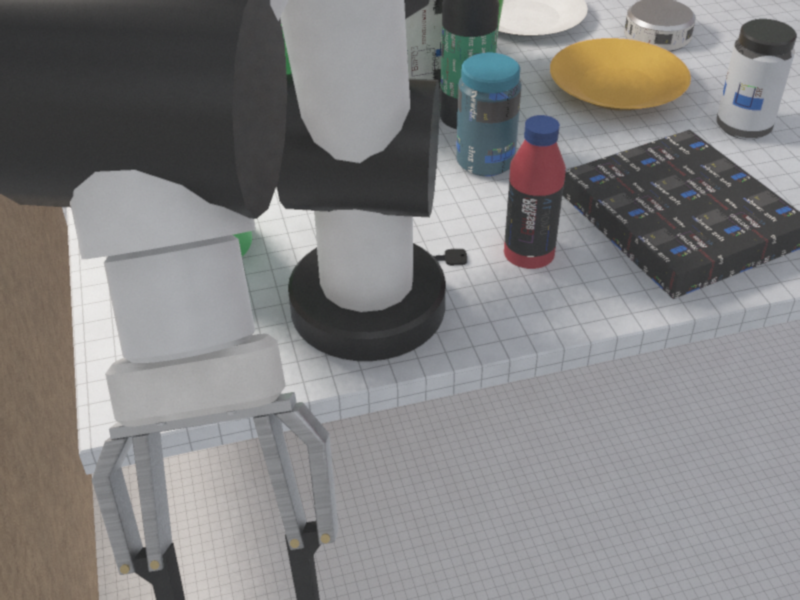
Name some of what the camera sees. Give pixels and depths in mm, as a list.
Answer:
- can (660, 23): 1217 mm
- plate (620, 73): 1190 mm

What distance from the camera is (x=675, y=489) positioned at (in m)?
1.568

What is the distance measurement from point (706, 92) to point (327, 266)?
58.3cm

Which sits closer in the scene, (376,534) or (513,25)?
(513,25)

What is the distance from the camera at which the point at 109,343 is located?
0.865 m

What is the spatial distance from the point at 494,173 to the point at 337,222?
0.302m

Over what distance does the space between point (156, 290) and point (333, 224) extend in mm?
354

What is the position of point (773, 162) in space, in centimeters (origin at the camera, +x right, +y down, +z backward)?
(40.1, -14.8, -105.7)

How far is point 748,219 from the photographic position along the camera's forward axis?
93.6 centimetres

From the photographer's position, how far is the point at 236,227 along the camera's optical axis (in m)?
0.449

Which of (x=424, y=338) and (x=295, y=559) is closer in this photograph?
(x=295, y=559)

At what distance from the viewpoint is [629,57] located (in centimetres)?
120.5

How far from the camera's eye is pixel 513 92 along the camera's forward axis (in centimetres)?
98.0

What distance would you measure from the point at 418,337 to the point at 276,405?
0.384 m

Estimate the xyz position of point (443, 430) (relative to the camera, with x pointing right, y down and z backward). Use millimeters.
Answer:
(73, 221, -1662)

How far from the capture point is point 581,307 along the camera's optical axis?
893 millimetres

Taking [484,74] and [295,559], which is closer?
[295,559]

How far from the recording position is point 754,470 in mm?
1594
